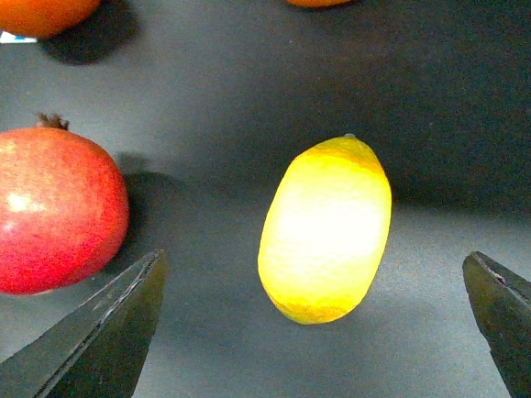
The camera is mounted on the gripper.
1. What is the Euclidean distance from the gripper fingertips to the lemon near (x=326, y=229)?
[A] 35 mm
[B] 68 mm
A
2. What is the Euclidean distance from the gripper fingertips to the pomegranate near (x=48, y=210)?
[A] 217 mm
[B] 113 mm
B
